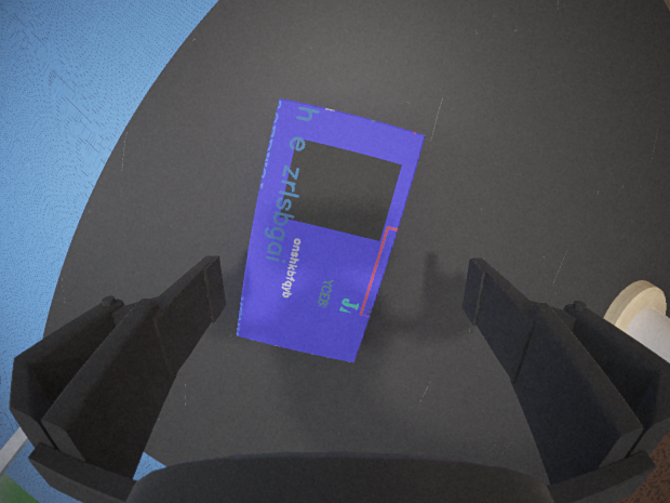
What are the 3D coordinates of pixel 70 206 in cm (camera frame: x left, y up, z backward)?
(87.2, 15.0, -85.7)

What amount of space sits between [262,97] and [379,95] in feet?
0.238

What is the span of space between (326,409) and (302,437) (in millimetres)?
47

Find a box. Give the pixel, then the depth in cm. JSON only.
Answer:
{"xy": [324, 228], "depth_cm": 19.4}

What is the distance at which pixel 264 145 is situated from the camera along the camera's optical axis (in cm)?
19.9

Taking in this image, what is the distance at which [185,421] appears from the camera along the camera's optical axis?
27.9 centimetres

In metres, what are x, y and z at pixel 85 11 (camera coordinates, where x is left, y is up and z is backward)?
(0.790, 0.758, -0.652)

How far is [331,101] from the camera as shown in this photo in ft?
0.623

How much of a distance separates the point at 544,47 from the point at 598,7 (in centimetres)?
8.0

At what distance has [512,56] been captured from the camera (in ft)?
0.574

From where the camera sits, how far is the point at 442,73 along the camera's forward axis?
0.182 meters

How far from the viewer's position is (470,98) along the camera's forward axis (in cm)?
18.6

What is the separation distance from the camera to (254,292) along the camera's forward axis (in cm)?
20.8

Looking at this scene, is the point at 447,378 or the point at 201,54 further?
the point at 447,378

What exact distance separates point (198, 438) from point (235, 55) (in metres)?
0.342

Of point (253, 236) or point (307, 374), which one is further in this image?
point (307, 374)

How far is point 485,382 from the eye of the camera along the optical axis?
0.257 m

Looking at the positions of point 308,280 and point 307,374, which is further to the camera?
point 307,374
